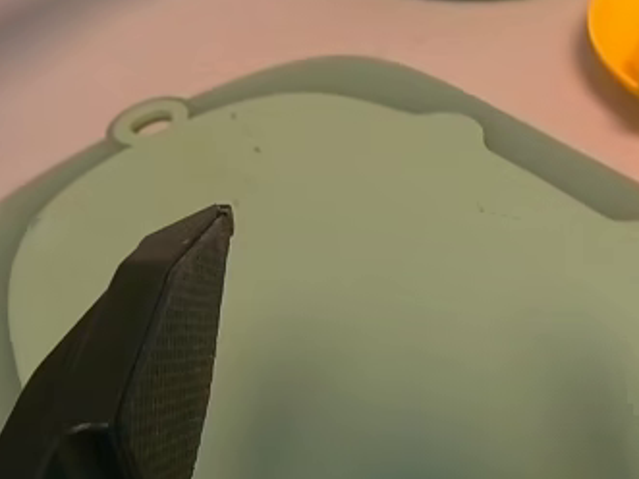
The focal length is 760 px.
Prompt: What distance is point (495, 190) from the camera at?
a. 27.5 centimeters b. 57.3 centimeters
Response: a

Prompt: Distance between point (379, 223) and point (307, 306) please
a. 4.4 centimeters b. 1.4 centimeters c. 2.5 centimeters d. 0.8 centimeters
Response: a

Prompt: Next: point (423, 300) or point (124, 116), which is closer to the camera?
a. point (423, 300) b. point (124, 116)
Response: a

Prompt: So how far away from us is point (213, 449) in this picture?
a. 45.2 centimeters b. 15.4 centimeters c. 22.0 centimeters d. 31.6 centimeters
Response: c

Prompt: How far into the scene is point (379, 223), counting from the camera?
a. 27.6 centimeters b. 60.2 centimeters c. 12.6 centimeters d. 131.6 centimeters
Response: a

